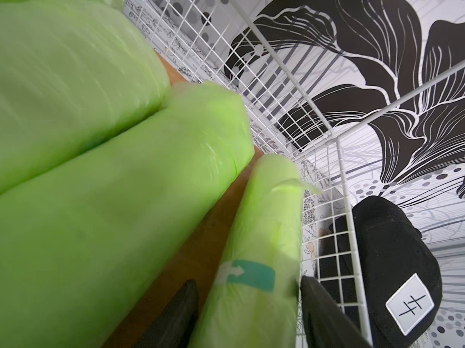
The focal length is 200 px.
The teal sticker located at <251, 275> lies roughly 1.8cm from the fingertips.
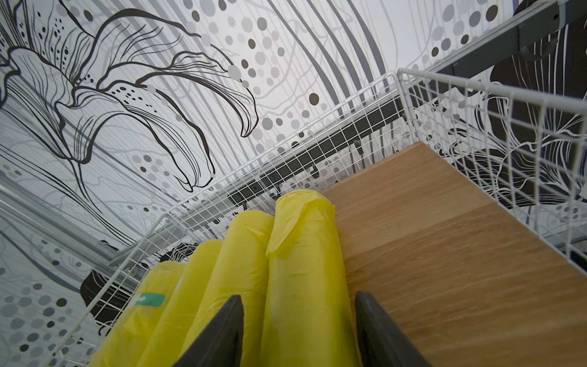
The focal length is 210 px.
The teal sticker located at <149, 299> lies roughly 14.8cm from the fingertips.
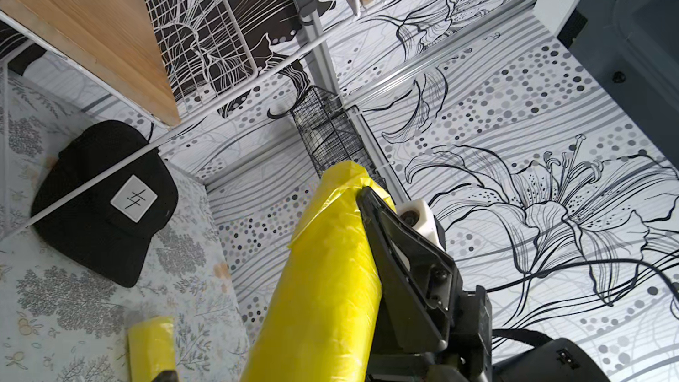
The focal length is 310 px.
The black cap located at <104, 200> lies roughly 42.5cm from the fingertips.
